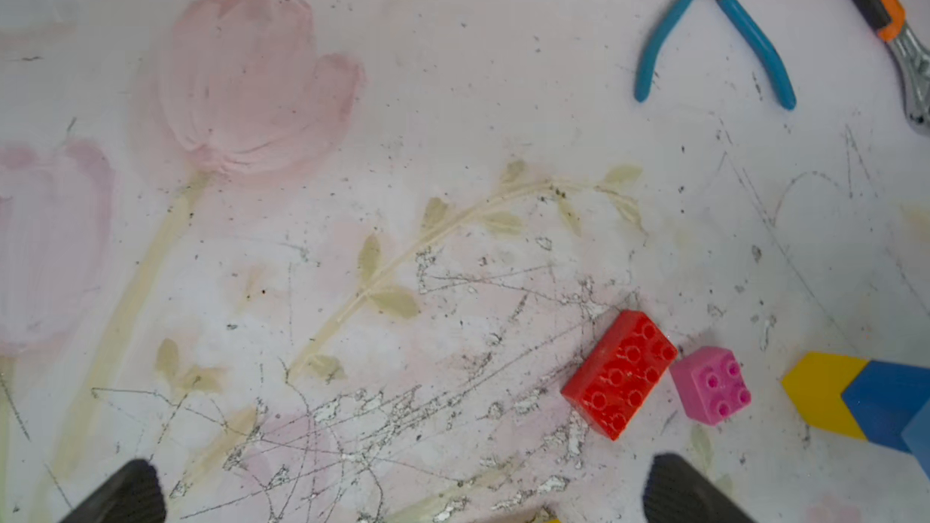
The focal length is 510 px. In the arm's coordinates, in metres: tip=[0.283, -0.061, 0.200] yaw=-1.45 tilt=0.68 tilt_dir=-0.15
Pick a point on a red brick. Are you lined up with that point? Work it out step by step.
Red brick: pixel (618, 372)
Spot straight below the gripper: (331, 364)
Offset right in the picture ≈ 0.158 m
Offset up in the picture ≈ -0.005 m
Picture right, in the arm's axes = (cos(yaw), sin(yaw)) = (cos(-1.45), sin(-1.45)) = (0.121, -0.993)
Picture up, in the arm's axes = (-sin(yaw), cos(yaw)) = (0.993, 0.121)
Move = offset right × picture right + offset up × picture up = 0.158 × (0.121, -0.993) + (-0.005) × (0.993, 0.121) = (0.014, -0.157) m
New position = tip + move = (0.283, -0.061) + (0.014, -0.157) = (0.297, -0.218) m
Distance to move = √(0.014² + (-0.157)²) = 0.158 m
Lined up (within 0.02 m)? 0.158 ≥ 0.02, so no
